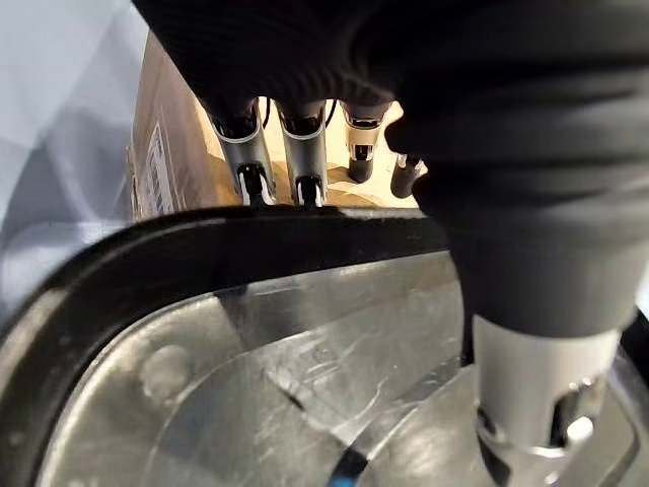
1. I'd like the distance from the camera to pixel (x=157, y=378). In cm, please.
10.5
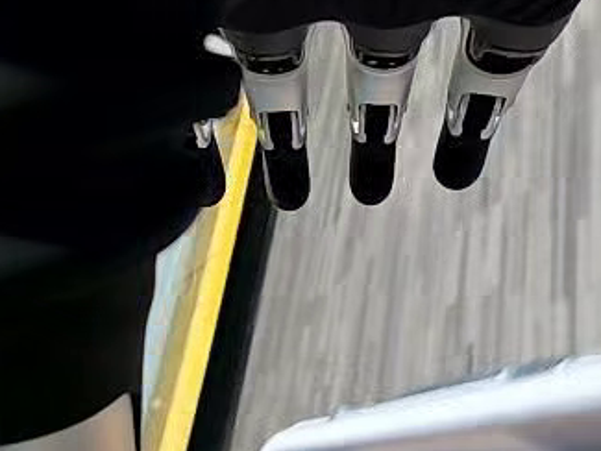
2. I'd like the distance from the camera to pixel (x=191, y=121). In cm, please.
6.2
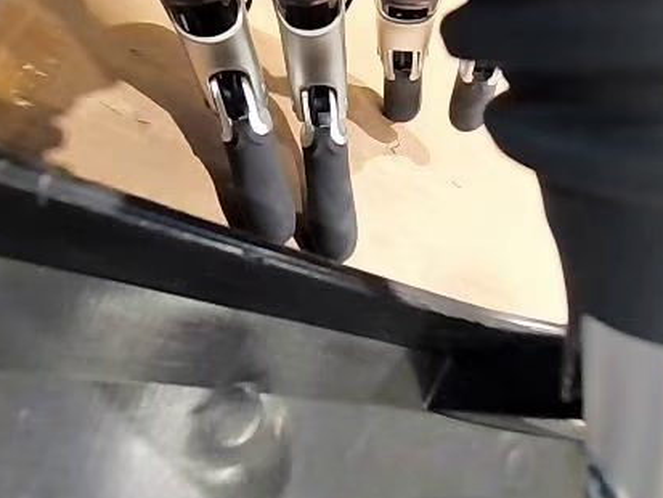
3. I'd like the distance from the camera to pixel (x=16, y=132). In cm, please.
14.0
